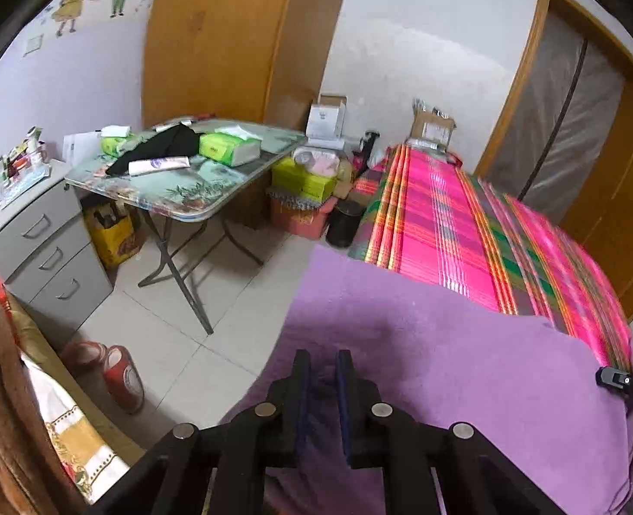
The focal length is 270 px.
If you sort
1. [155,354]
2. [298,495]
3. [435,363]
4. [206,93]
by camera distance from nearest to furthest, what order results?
[298,495] < [435,363] < [155,354] < [206,93]

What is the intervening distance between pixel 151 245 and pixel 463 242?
4.339ft

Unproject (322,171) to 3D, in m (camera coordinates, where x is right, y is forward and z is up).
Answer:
(0.026, 1.280, 0.430)

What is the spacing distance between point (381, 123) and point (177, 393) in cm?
155.0

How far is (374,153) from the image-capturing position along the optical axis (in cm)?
141.3

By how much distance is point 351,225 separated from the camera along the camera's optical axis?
1.26 metres

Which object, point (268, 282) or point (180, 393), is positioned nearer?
point (180, 393)

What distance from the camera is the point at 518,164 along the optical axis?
1.28 metres

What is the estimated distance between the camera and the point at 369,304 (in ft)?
0.58

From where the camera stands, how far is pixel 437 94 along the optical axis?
1096 mm

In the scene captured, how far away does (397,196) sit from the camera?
1.325 ft

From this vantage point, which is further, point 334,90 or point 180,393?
point 334,90

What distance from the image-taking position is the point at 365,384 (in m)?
0.09

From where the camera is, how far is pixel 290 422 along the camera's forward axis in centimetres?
6.7

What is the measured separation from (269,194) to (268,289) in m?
0.48

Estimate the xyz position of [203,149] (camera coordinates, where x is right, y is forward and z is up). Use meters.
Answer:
(-0.297, 0.622, 0.294)

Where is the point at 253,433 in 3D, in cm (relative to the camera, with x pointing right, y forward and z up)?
(-1.8, 5.9, -4.7)

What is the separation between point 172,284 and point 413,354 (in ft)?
3.60

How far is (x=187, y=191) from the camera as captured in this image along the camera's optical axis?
528mm

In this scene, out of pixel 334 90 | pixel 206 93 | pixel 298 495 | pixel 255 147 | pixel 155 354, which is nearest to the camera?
pixel 298 495

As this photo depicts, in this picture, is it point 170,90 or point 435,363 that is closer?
point 435,363

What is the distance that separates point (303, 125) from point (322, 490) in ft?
4.95

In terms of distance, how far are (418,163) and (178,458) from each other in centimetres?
70.1
